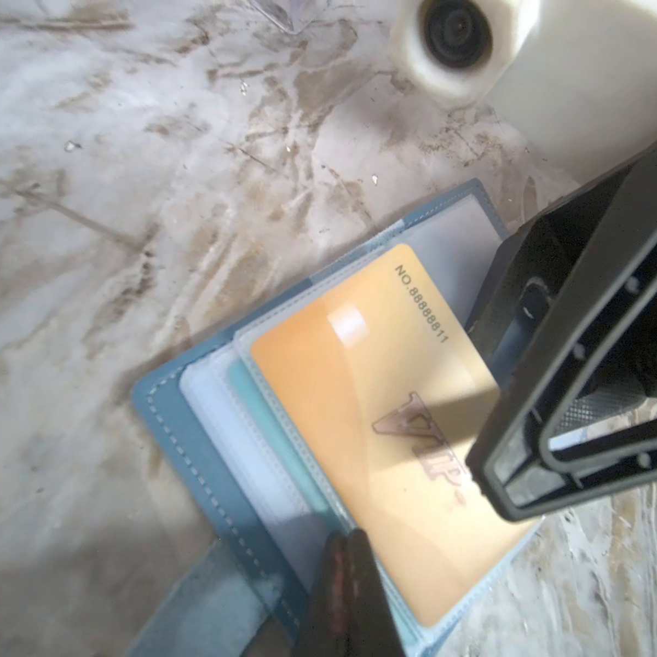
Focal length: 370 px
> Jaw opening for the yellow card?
53 millimeters.
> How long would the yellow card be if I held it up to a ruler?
85 millimeters.
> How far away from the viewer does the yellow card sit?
103 millimeters.
